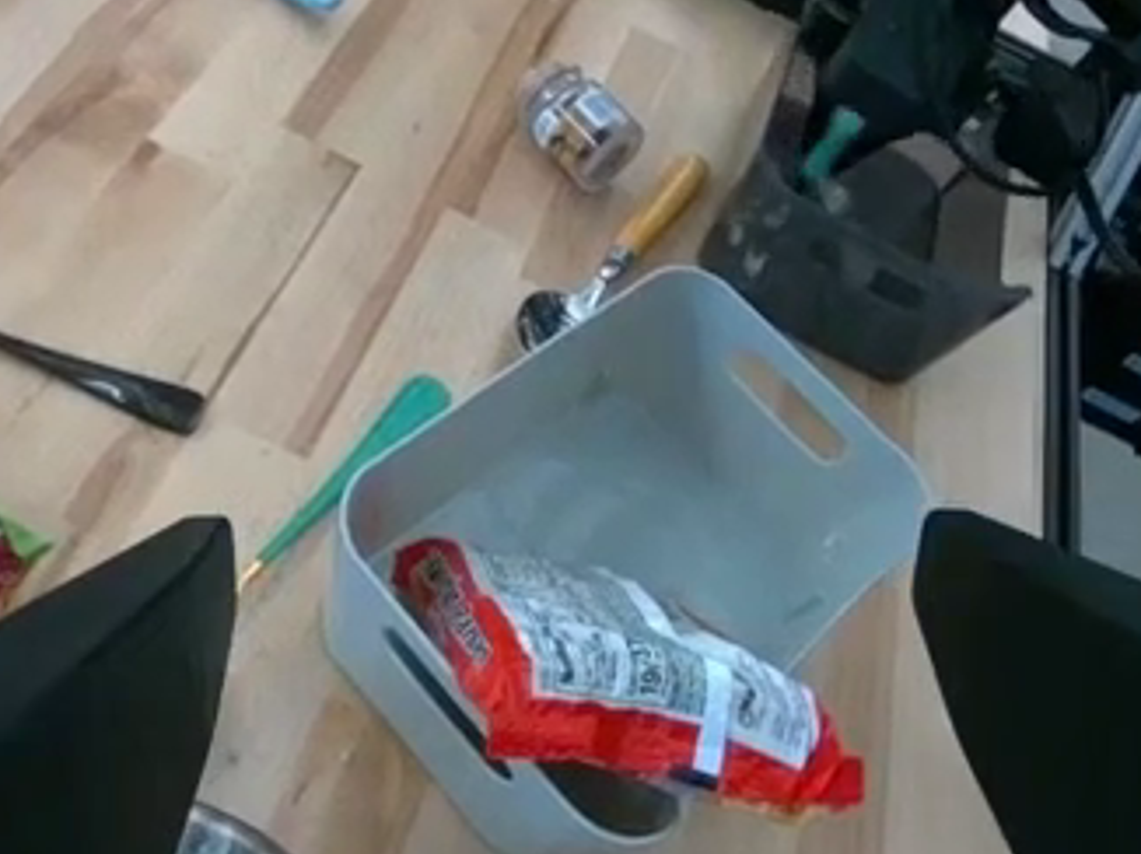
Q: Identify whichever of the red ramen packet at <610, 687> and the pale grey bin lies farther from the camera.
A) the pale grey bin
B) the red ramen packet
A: A
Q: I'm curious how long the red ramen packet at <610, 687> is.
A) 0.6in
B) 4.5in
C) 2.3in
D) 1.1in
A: B
